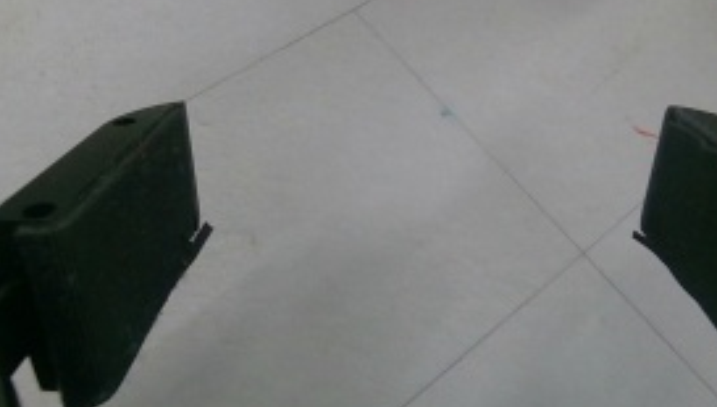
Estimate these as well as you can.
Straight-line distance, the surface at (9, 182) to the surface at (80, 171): 8 cm.
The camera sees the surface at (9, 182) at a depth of 13 cm.
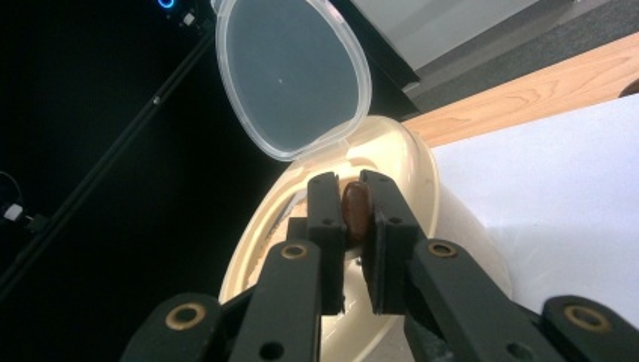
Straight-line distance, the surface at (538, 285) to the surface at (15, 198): 125 cm.
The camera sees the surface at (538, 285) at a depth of 23 cm.
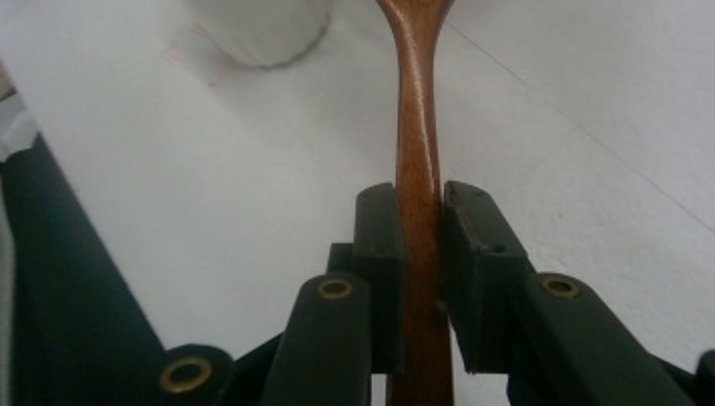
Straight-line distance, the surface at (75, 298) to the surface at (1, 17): 19 cm.
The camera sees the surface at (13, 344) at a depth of 29 cm.
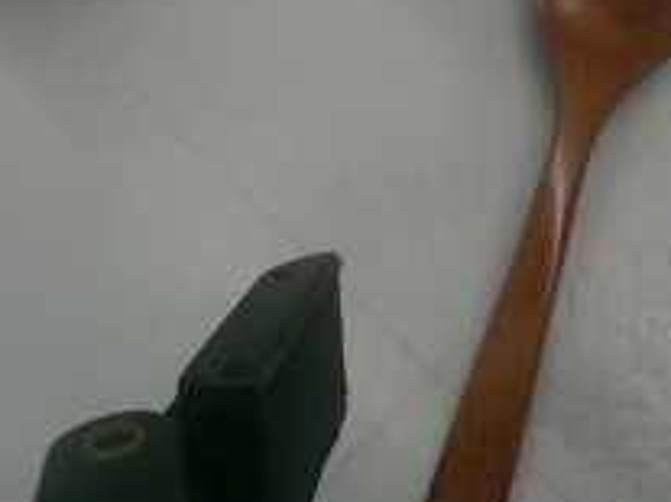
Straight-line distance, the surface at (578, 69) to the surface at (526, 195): 3 cm.
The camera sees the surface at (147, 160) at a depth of 18 cm.
